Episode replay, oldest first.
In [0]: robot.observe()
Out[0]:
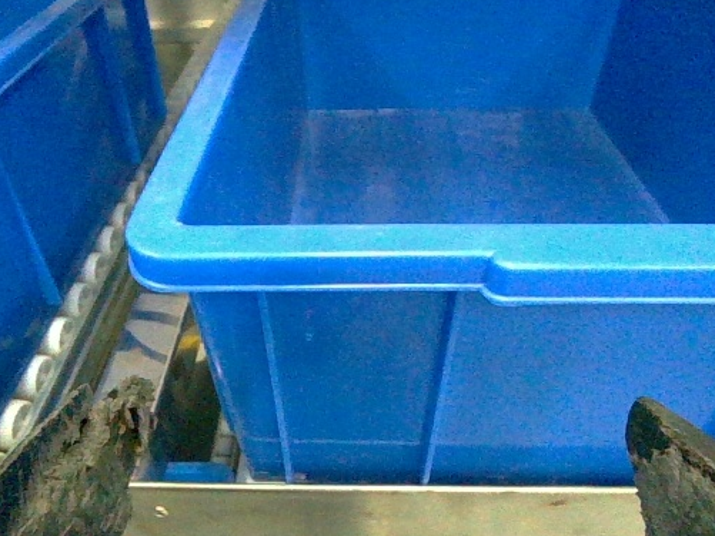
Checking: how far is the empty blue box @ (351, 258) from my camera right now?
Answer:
Around 17.1 centimeters.
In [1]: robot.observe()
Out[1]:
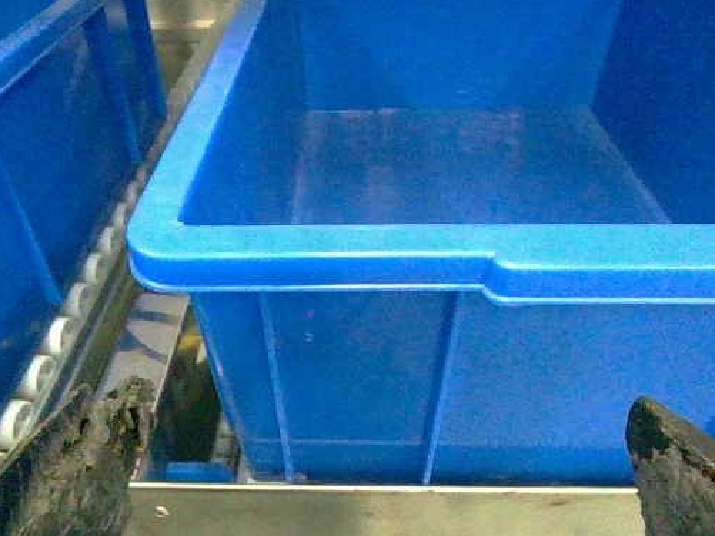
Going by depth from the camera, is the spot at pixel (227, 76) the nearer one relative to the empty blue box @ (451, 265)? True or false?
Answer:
False
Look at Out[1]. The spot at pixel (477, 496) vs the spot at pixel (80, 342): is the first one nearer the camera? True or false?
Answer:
True
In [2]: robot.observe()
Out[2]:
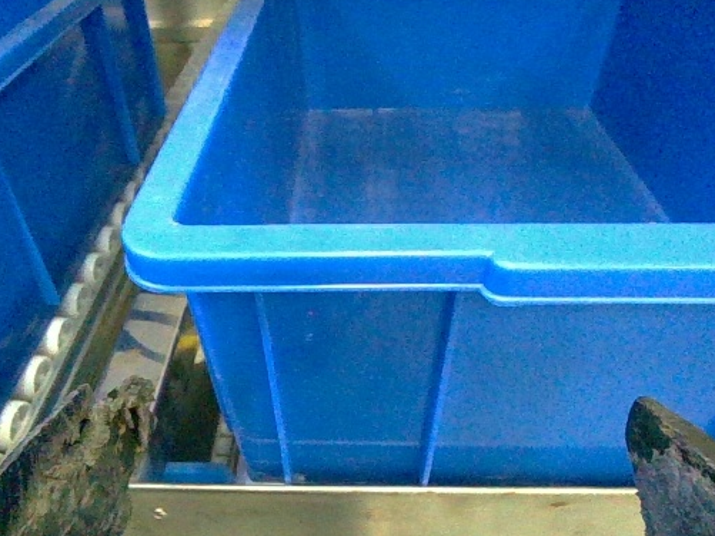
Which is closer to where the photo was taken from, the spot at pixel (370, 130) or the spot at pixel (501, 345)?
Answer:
The spot at pixel (501, 345), by the look of it.
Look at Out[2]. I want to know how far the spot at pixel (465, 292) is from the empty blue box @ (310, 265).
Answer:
About 5.3 centimeters apart.
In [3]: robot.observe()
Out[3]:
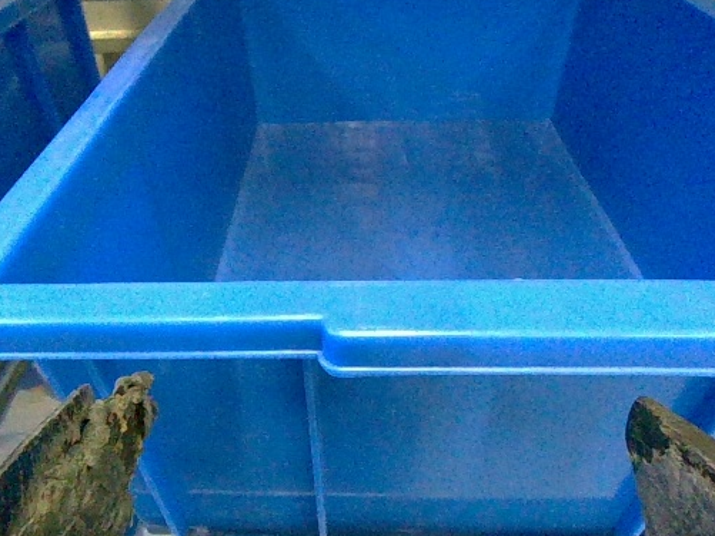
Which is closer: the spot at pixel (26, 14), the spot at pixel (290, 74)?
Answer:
The spot at pixel (26, 14) is in front.
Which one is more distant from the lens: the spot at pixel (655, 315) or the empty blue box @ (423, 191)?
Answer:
The more distant is the empty blue box @ (423, 191).
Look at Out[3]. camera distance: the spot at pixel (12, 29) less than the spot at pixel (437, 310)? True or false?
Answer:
False
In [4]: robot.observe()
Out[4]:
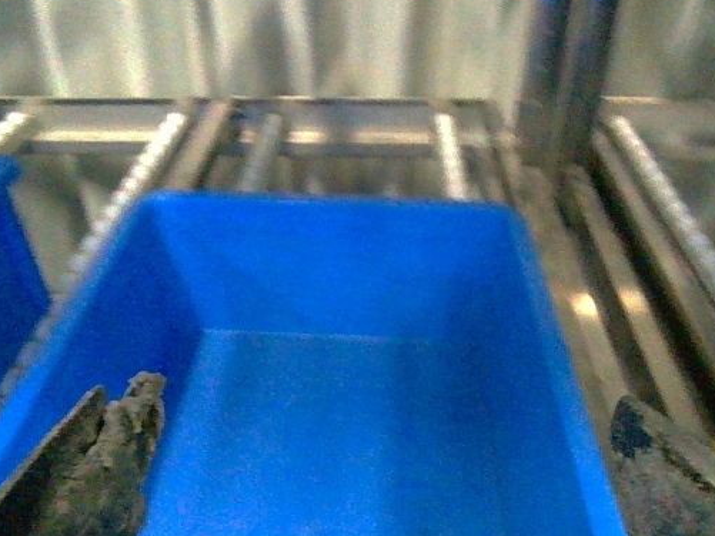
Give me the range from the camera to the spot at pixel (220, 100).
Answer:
98.6 centimeters, roughly.
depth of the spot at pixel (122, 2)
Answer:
Approximately 94.5 centimeters.
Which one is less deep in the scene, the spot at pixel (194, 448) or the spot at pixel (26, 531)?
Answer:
The spot at pixel (26, 531) is in front.
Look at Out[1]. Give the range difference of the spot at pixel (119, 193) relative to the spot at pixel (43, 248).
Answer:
by 12.3 centimeters
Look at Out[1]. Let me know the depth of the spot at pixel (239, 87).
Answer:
That's 31.4 centimeters.
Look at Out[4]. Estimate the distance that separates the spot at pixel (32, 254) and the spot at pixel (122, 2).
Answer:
Close to 55.3 centimeters.
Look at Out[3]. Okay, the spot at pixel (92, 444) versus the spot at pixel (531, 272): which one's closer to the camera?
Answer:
It's the spot at pixel (92, 444).
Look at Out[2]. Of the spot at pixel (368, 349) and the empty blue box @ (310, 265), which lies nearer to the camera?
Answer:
That's the empty blue box @ (310, 265).
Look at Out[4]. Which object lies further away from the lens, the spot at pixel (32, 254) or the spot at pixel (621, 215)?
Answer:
It's the spot at pixel (621, 215).
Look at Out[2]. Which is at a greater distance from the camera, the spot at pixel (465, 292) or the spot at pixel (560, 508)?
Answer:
The spot at pixel (560, 508) is the more distant one.
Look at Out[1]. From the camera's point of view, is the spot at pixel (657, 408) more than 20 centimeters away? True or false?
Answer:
False
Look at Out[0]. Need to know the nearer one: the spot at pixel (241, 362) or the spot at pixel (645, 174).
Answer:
The spot at pixel (241, 362), I think.
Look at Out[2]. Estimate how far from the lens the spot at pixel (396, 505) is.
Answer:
Its depth is about 26.6 centimeters.
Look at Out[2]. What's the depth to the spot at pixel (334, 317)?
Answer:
About 20.2 centimeters.
